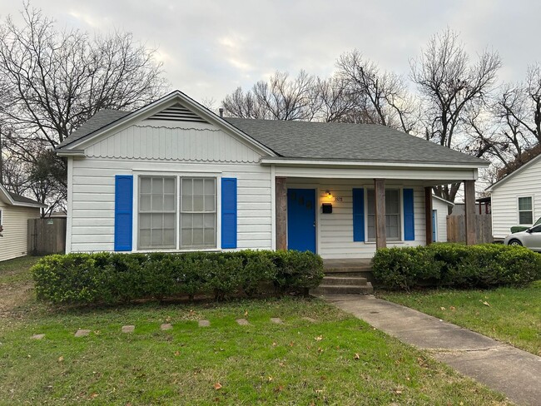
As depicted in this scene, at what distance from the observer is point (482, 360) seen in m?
3.91

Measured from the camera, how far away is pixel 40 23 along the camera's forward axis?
60.8ft

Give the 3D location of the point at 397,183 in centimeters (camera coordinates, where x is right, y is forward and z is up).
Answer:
(381, 1059, 59)

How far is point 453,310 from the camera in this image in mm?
6070

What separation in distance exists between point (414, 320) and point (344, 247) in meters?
4.79

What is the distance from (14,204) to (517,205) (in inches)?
868

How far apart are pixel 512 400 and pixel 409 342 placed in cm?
153

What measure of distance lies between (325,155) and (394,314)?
393 cm

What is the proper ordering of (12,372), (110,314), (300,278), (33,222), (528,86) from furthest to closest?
(528,86) > (33,222) > (300,278) > (110,314) > (12,372)

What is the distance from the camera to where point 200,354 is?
4.07 metres

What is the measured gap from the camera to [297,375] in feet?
11.4

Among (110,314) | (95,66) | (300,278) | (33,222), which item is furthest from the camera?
(95,66)

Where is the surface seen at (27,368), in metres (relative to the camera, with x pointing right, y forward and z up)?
(-2.54, 3.70, -1.74)

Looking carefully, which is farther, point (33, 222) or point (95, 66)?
point (95, 66)

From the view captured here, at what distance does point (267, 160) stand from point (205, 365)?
16.2 feet

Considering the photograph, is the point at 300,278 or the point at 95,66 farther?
the point at 95,66

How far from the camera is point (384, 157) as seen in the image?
872cm

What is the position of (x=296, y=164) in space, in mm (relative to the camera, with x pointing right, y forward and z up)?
(603, 8109, 890)

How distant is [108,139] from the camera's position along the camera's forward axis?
7113 millimetres

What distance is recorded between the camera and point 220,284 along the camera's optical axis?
652 centimetres

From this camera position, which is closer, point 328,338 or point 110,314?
point 328,338

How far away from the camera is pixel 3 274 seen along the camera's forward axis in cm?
1070

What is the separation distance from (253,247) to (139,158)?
3.03m
